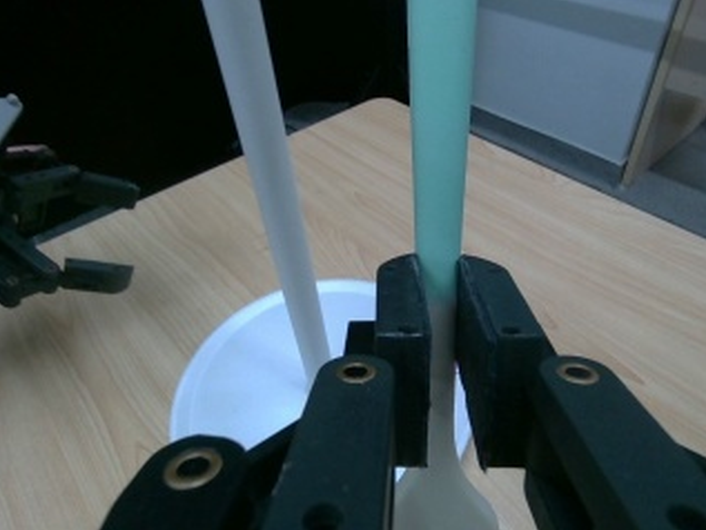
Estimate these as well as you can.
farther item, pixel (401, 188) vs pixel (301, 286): pixel (401, 188)
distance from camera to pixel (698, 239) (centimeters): 42
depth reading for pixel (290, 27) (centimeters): 153
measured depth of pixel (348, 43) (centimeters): 155
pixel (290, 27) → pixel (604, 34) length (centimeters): 92
